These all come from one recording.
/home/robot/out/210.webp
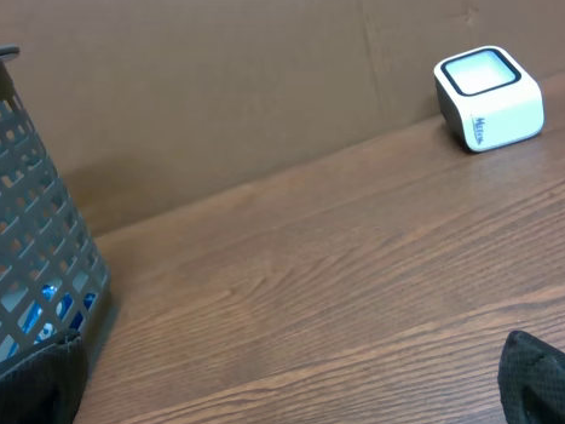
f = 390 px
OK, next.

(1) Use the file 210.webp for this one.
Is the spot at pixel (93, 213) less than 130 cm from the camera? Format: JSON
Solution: {"estimate": true}
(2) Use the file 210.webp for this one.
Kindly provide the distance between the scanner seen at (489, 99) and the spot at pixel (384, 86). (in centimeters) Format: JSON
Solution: {"estimate_cm": 17.8}
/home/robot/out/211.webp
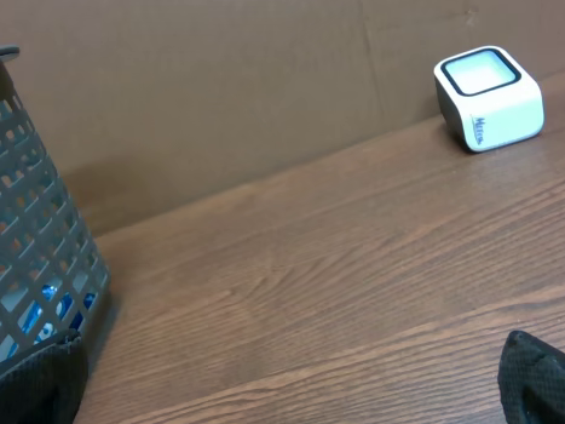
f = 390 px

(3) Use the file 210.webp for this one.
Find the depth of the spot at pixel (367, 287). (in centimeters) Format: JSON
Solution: {"estimate_cm": 34.9}
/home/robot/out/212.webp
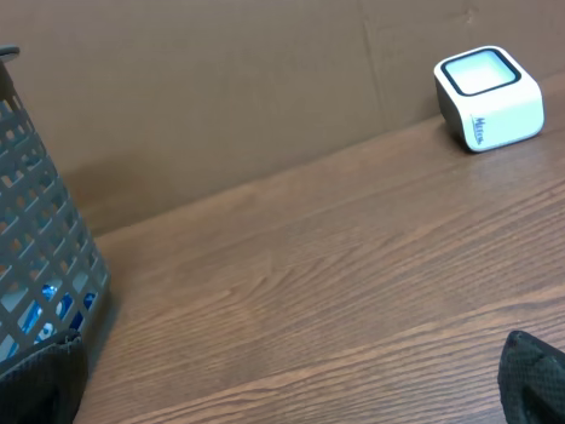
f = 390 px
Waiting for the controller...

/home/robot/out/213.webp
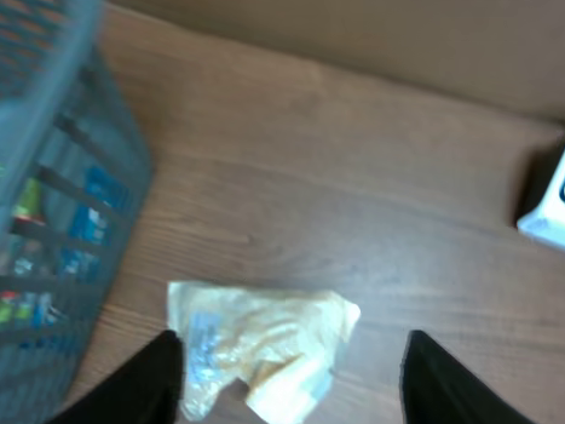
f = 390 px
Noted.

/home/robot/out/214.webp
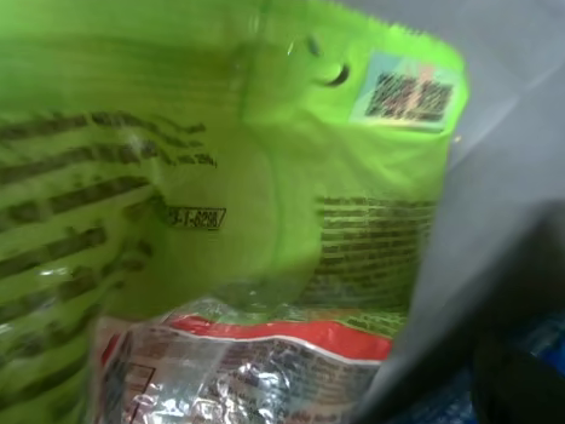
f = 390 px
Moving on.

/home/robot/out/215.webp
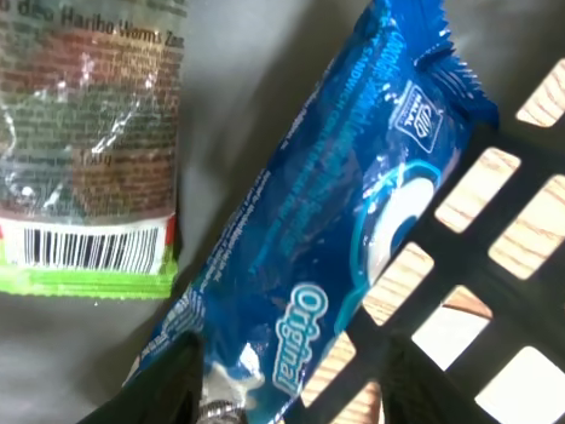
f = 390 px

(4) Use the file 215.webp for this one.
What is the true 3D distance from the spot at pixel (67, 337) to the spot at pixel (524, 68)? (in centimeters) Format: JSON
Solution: {"estimate_cm": 16.8}
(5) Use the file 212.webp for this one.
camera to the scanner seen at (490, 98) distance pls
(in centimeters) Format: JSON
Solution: {"estimate_cm": 44.8}
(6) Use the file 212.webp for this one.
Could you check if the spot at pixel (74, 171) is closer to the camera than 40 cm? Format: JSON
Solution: {"estimate": false}
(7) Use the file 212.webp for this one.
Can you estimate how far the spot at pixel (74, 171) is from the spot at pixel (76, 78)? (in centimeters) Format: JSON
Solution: {"estimate_cm": 14.9}
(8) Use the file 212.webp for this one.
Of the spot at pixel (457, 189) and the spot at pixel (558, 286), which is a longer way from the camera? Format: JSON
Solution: {"estimate": "spot at pixel (457, 189)"}
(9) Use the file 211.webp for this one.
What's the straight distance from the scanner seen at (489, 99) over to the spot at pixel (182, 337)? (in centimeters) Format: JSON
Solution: {"estimate_cm": 42.3}
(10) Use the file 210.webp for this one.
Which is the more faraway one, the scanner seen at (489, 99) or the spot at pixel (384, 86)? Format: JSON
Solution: {"estimate": "spot at pixel (384, 86)"}
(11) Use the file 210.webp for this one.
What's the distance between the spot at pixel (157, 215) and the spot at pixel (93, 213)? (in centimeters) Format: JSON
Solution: {"estimate_cm": 11.4}
